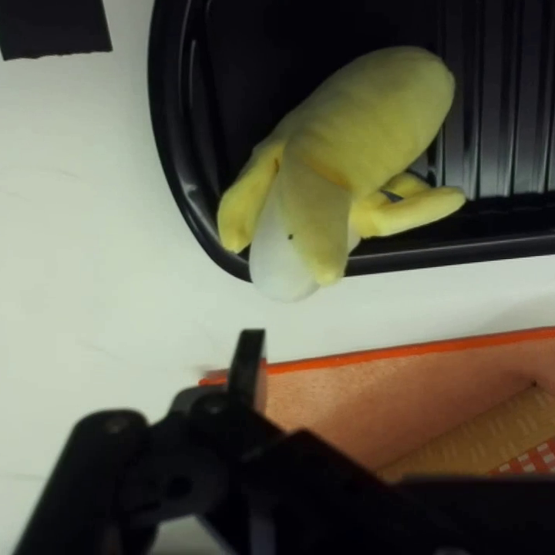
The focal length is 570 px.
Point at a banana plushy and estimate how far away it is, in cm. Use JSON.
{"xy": [376, 116], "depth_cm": 22.2}
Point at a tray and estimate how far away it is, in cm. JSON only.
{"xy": [550, 248], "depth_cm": 27.8}
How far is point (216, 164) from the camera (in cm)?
26.1
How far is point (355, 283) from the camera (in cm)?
30.9
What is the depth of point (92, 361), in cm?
32.4
